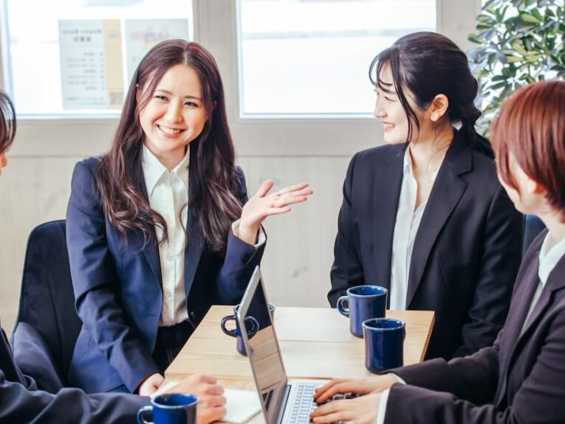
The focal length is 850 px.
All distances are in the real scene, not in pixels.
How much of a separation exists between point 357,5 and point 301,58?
0.32 meters

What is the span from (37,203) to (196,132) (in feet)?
5.92

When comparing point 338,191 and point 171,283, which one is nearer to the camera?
point 171,283

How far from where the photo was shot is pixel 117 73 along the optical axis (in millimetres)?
3615

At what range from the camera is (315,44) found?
11.6ft

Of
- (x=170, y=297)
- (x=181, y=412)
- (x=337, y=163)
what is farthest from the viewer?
(x=337, y=163)

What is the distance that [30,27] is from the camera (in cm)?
368

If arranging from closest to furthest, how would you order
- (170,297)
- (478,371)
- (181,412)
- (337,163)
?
(181,412)
(478,371)
(170,297)
(337,163)

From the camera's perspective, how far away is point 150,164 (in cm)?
215

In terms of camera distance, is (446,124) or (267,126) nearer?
(446,124)

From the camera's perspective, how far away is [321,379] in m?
1.60

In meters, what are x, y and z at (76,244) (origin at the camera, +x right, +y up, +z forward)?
(-0.50, -0.08, 2.07)

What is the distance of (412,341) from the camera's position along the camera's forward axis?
180 cm

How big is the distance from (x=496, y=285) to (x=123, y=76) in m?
2.06

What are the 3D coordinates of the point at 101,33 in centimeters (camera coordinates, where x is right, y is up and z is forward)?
(-76, 75, 359)

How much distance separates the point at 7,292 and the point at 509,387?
113 inches

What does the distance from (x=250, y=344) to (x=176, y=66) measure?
3.12 ft

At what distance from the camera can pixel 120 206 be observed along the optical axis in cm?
207

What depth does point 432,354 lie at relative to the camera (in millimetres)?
2169

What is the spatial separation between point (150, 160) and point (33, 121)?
1.69 m

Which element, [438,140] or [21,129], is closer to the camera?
[438,140]

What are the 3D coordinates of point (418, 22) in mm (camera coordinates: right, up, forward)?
(550, 764, 3437)

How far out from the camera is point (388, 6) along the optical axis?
3446mm
